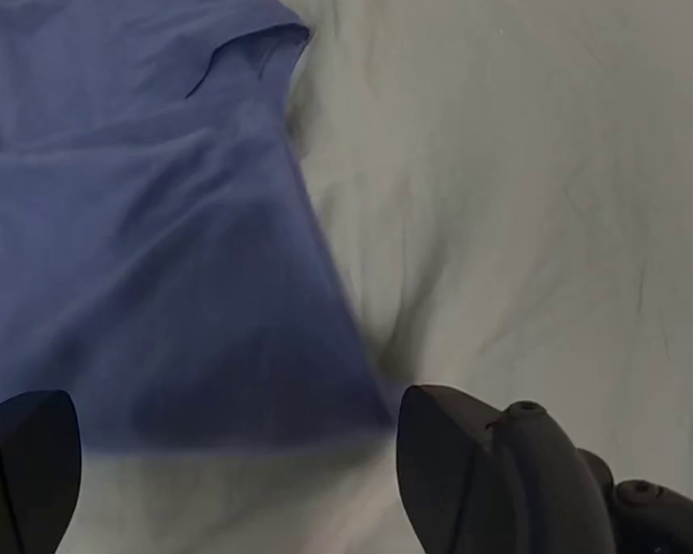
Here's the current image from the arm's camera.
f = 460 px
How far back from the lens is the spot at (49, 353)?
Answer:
6.8 inches.
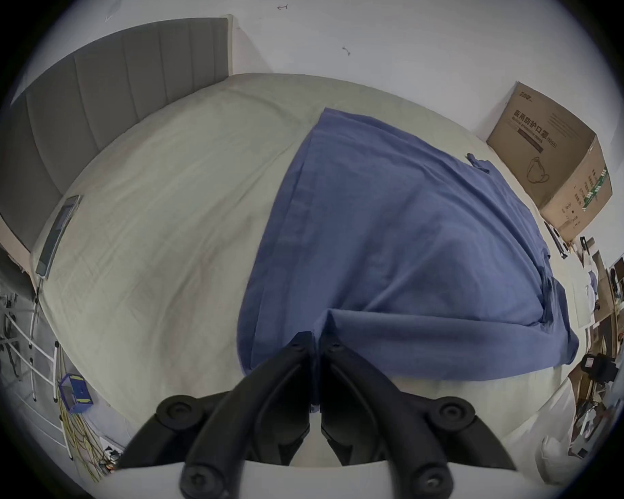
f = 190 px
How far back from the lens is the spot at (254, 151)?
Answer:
9.3 inches.
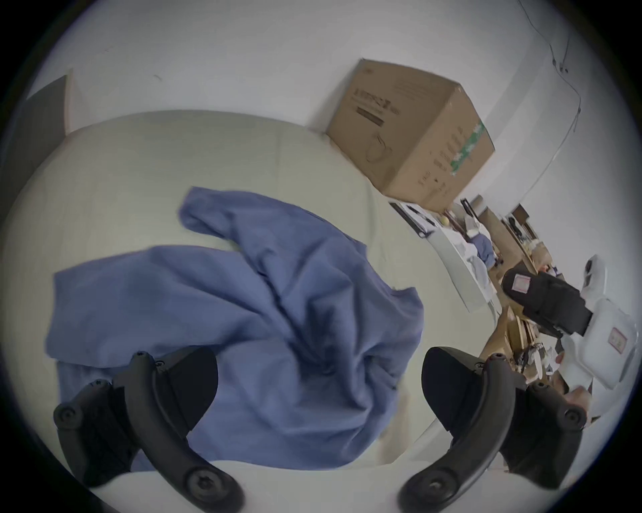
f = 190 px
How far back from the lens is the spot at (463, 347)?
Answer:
13.1 inches.
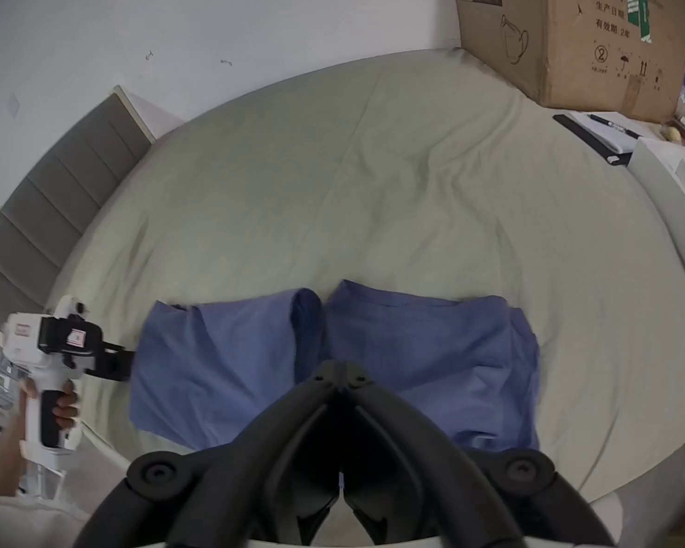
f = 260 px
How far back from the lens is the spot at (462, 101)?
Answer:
16.2 inches.
